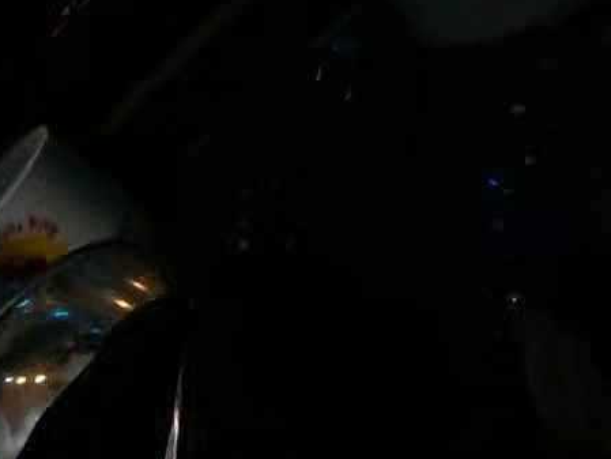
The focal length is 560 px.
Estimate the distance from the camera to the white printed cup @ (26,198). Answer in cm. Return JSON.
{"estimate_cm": 29.6}
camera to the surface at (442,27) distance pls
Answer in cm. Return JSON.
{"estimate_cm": 25.8}
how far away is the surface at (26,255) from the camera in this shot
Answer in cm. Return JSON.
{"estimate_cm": 30.5}
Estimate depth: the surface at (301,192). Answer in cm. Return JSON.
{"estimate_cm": 28.5}
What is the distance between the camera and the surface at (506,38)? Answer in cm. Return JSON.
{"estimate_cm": 24.7}
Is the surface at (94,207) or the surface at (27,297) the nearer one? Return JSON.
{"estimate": "surface at (27,297)"}
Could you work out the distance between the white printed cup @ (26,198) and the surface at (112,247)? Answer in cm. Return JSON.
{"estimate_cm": 16.8}
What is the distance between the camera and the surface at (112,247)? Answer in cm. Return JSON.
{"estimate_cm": 15.9}
